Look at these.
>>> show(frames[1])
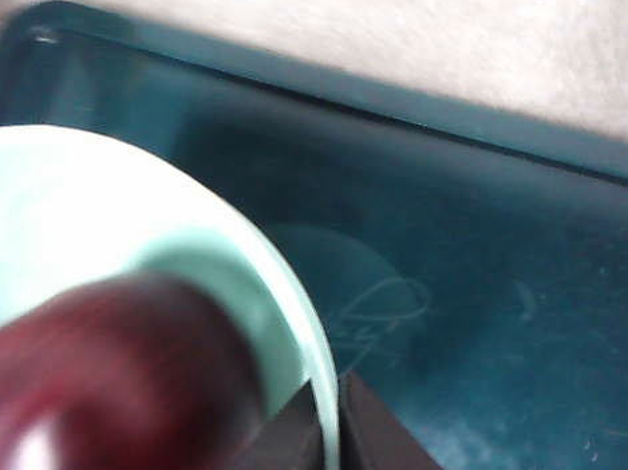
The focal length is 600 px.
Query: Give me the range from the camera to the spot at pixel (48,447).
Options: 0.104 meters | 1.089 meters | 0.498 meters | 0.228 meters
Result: 0.104 meters
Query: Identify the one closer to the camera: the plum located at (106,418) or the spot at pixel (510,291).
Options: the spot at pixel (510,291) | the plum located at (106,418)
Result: the plum located at (106,418)
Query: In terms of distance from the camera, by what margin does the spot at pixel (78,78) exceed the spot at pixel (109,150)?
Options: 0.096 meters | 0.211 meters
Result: 0.096 meters
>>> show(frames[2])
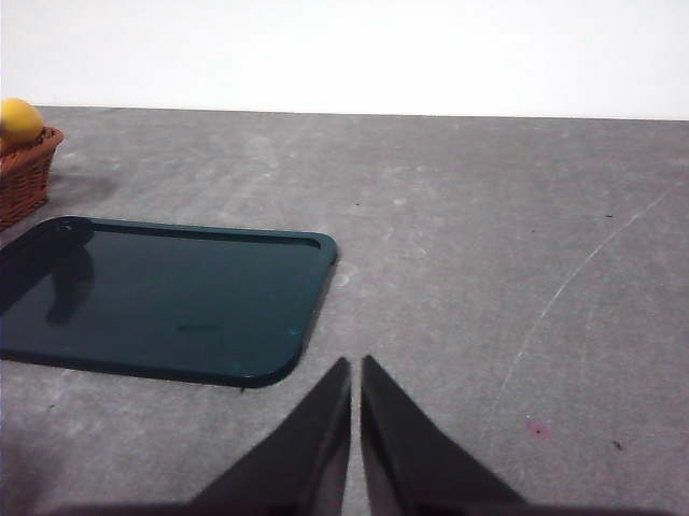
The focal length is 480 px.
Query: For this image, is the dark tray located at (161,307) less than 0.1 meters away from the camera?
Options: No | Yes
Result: No
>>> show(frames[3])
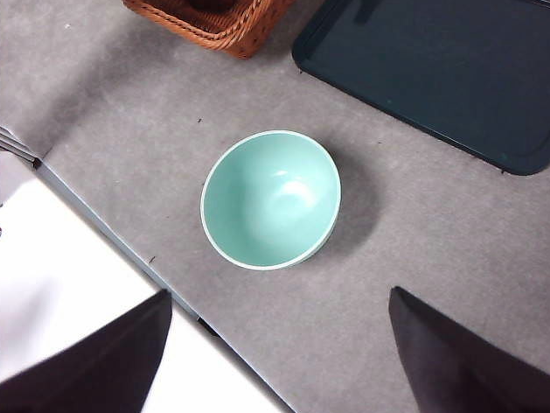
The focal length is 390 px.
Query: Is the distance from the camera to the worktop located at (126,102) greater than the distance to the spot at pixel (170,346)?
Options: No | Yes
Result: Yes
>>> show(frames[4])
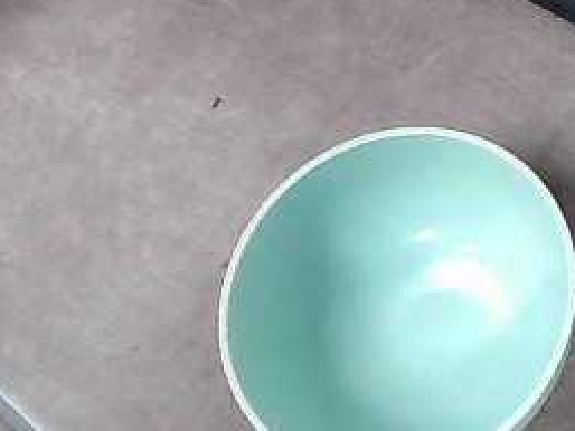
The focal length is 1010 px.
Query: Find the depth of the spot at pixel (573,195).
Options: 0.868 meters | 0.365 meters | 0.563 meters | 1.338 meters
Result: 0.365 meters
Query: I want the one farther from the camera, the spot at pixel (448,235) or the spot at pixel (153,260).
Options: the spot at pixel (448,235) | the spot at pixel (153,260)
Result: the spot at pixel (153,260)
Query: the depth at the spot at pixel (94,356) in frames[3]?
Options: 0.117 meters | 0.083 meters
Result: 0.083 meters
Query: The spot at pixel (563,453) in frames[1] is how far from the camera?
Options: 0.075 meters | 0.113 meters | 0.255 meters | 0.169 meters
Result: 0.169 meters
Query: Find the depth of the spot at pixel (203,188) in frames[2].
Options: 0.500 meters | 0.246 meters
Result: 0.500 meters
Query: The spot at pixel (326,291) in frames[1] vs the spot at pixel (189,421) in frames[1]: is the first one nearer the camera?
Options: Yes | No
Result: No
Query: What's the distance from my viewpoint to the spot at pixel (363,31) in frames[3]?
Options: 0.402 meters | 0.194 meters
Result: 0.402 meters
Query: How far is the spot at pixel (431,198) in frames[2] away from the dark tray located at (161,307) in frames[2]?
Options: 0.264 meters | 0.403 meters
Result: 0.264 meters
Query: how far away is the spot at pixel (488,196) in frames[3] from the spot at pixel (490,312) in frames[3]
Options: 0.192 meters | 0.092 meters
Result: 0.092 meters
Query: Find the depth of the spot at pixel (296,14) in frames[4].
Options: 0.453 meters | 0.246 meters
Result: 0.453 meters
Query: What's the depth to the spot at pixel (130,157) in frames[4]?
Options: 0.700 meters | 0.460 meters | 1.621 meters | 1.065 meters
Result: 0.460 meters
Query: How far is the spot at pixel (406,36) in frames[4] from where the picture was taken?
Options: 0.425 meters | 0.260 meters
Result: 0.425 meters
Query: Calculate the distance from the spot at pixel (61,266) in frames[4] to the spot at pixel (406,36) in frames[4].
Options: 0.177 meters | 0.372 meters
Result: 0.177 meters
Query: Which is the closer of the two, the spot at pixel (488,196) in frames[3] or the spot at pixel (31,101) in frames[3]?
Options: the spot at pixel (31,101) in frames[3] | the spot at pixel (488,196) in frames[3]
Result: the spot at pixel (488,196) in frames[3]
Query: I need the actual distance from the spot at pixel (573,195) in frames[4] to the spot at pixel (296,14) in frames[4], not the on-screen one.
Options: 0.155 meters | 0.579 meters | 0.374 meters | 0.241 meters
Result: 0.155 meters
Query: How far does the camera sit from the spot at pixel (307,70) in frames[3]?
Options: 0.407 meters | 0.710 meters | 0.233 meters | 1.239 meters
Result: 0.407 meters
